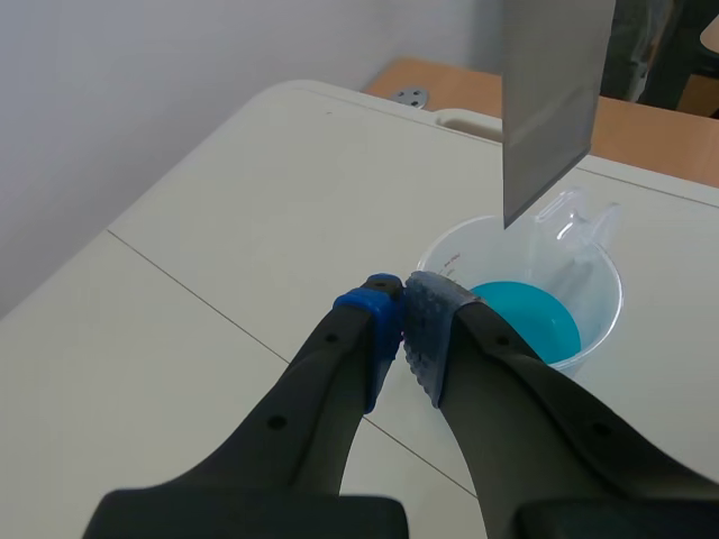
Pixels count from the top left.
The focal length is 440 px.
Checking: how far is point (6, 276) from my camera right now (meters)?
Close to 0.50 m.
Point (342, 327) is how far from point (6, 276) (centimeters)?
The distance is about 59 cm.
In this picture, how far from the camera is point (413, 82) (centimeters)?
Looks like 84 cm.
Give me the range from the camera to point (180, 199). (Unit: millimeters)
I'd say 434 mm.
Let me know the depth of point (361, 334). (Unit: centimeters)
8 cm.
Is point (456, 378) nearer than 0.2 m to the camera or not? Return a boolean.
true
